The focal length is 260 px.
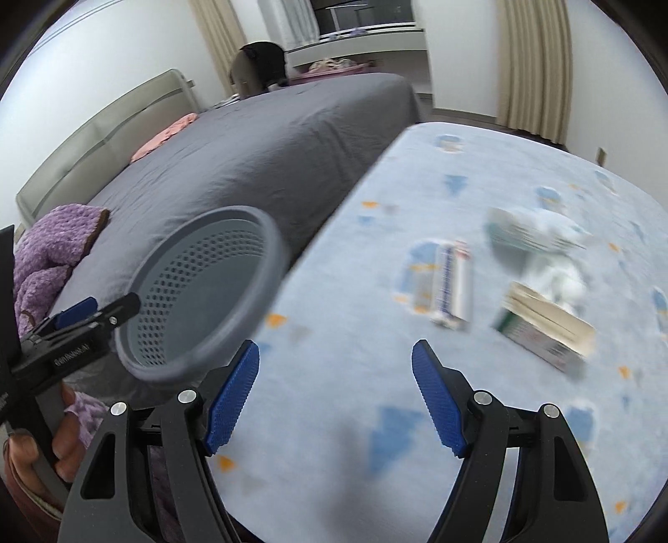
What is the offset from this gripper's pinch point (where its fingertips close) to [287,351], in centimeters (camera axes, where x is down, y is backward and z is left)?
(1.8, -7.6, 4.1)

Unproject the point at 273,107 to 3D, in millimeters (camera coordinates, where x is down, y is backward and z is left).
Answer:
(-656, -765, 229)

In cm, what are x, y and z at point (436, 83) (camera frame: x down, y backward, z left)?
(-153.2, -138.4, -76.5)

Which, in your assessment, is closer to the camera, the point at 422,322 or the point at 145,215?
the point at 422,322

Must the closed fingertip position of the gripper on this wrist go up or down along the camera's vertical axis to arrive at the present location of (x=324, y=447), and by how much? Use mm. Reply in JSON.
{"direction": "down", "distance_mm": 76}

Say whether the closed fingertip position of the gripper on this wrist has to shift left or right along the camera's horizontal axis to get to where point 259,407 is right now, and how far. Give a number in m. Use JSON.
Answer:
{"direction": "left", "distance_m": 0.060}

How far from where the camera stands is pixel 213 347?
7.89 inches

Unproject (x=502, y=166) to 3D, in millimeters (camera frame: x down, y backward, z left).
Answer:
(-185, -305, -260)

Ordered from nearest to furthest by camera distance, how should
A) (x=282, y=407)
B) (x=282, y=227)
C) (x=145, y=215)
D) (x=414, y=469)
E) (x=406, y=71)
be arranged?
1. (x=414, y=469)
2. (x=282, y=407)
3. (x=145, y=215)
4. (x=282, y=227)
5. (x=406, y=71)

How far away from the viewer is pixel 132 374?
20.2 cm

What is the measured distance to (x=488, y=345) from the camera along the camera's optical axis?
169 millimetres

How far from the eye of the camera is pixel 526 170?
0.953 feet

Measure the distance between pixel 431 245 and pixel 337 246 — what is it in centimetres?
9.7

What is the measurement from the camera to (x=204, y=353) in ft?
0.65

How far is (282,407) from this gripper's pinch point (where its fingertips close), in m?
0.08

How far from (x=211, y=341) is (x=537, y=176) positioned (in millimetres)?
479

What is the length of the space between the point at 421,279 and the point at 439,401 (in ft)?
0.50

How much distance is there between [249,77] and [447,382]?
2.27 meters

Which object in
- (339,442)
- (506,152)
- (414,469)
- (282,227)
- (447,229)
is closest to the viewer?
(414,469)

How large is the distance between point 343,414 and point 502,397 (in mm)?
116

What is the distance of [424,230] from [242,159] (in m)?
0.43

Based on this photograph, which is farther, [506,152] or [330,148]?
[330,148]

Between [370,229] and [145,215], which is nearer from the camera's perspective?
[370,229]

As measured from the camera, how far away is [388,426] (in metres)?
0.15

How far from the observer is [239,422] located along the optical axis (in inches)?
6.81

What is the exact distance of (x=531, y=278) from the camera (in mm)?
185

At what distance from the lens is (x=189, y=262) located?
384mm
